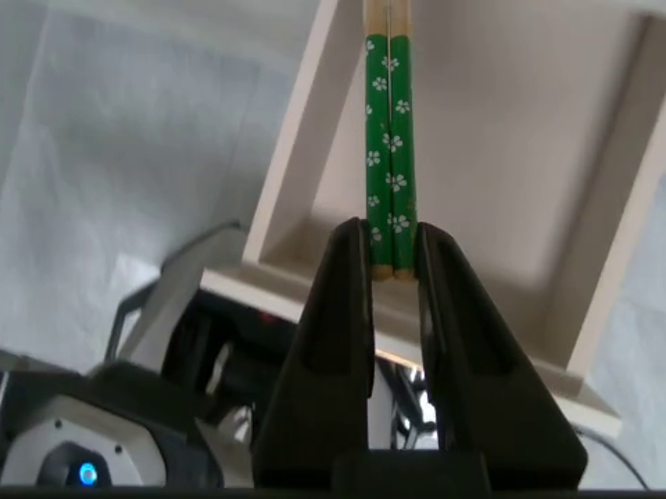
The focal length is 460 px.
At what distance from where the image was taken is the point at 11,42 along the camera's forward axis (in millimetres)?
1071

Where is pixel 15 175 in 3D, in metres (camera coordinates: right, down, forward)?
(-0.824, -0.194, 1.216)

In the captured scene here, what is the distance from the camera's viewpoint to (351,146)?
1.905 ft

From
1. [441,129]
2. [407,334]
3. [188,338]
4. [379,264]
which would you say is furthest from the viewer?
[188,338]

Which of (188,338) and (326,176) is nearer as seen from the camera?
(326,176)

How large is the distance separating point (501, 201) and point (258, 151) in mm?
660

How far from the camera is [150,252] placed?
3.772 feet

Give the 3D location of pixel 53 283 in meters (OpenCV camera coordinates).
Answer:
(-0.733, 0.090, 1.224)

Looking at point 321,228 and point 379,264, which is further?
point 321,228

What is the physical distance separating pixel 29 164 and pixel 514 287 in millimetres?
1234

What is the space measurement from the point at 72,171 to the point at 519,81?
1.098m

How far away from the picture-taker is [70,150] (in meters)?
1.178

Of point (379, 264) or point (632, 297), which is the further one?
point (632, 297)

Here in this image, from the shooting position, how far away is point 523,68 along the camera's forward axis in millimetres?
532

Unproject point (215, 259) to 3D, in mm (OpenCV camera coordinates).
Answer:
(-196, 17, 774)

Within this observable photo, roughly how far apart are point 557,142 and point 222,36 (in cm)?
65.1

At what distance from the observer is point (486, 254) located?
556 mm

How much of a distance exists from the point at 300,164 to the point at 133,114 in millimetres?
816

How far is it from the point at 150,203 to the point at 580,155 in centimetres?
96.5

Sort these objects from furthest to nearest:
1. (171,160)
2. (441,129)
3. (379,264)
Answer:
(171,160), (441,129), (379,264)

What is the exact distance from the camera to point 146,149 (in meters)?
1.128

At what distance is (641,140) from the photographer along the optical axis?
0.421 meters

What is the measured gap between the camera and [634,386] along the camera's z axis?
893mm
